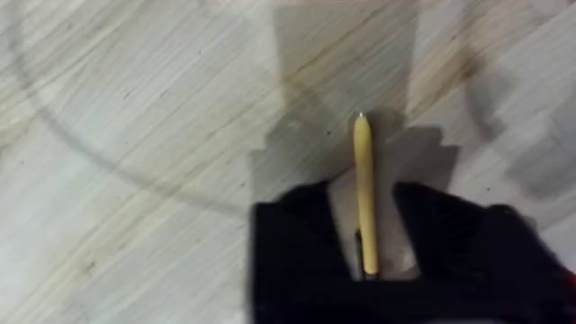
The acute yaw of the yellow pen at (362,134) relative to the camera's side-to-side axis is 81 deg.
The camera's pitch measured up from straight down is 25 deg.
